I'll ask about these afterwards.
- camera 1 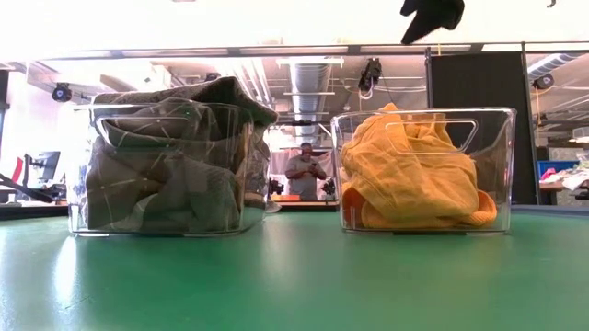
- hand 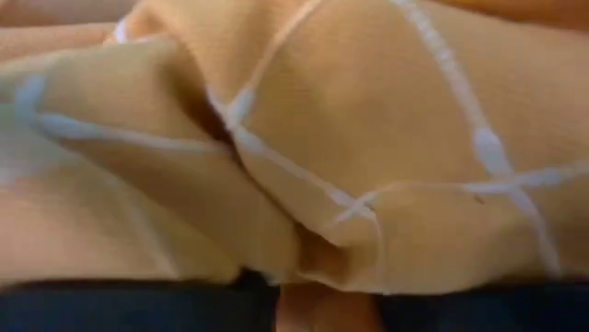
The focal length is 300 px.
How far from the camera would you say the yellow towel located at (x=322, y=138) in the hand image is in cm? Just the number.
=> 5.6
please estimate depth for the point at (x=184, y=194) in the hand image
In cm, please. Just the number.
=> 5.6
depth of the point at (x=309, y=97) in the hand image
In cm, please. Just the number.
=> 5.5
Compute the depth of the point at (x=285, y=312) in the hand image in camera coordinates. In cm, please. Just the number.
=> 7.9
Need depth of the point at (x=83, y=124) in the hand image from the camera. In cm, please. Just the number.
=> 5.0
